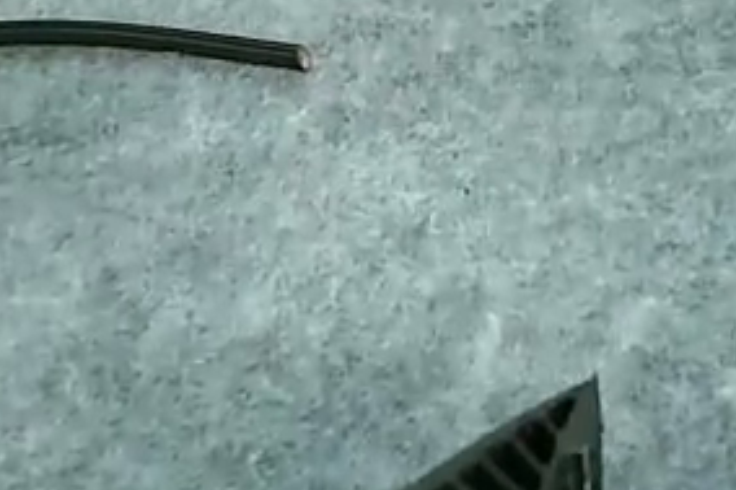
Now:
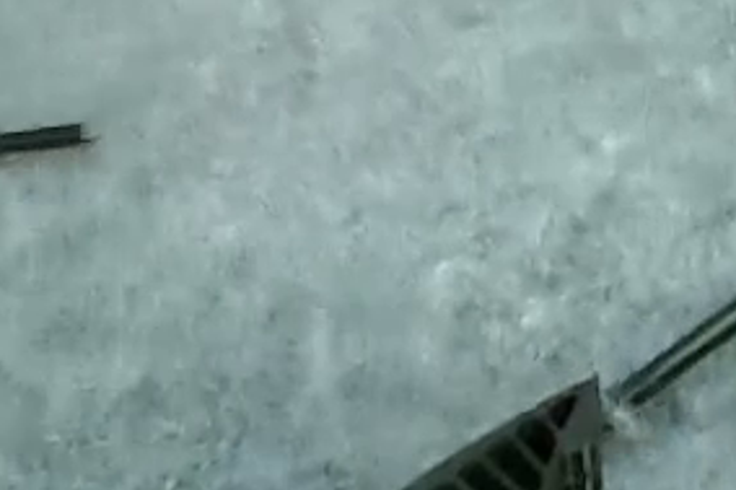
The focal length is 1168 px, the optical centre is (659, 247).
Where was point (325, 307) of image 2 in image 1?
[496, 313]
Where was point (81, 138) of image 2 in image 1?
[297, 64]
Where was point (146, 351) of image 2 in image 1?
[278, 303]
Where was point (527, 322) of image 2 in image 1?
[721, 396]
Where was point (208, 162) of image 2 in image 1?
[415, 122]
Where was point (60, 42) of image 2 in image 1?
out of view
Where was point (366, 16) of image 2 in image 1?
[636, 25]
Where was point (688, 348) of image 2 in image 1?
out of view
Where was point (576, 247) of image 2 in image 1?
out of view
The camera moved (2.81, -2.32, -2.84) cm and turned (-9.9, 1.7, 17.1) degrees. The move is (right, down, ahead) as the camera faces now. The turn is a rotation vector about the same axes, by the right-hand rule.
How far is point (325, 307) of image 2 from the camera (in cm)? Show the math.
Same point in image 1: (496, 313)
Lens distortion: small
Corrected for the turn = (496, 313) rotated by (9.9, -1.7, -17.1) degrees = (457, 164)
Disparity in y = 164 − 307 = -143 px
Pixels from centre = 164 − 247 = -83 px
Depth = (focal length × move down − pixels from centre × move ahead) ÷ disparity = (1168 × (-2.32) − (-83) × (-2.84)) ÷ (-143) = (-2709.76 − 235.72) ÷ (-143) = -2945.48 ÷ (-143) = 20.6 cm
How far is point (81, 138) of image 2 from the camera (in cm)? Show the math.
Same point in image 1: (297, 64)
Lens distortion: small
Corrected for the turn = (297, 64) rotated by (9.9, -1.7, -17.1) degrees = (175, -23)
Disparity in y = -23 − 138 = -161 px
Pixels from centre = -23 − 247 = -270 px
Depth = (focal length × move down − pixels from centre × move ahead) ÷ disparity = (1168 × (-2.32) − (-270) × (-2.84)) ÷ (-161) = (-2709.76 − 766.8) ÷ (-161) = -3476.56 ÷ (-161) = 21.6 cm
